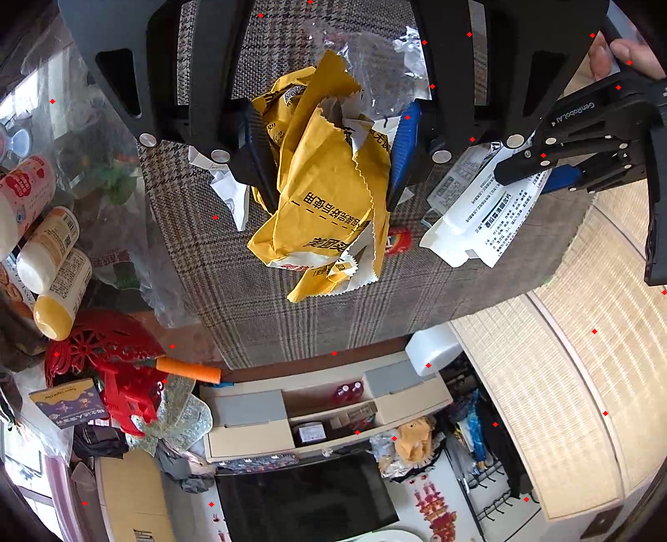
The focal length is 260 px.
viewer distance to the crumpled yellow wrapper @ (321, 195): 0.101 meters.
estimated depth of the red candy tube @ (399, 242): 0.287 meters.
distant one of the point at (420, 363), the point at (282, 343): The point at (420, 363).
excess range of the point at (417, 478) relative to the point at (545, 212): 0.957 meters.
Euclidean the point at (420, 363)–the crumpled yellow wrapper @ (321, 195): 1.450 meters.
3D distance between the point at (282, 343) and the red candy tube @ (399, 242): 0.256 meters.
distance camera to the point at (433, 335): 1.303 meters.
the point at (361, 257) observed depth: 0.138 meters.
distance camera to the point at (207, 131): 0.062 meters.
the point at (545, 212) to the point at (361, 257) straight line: 0.506 meters.
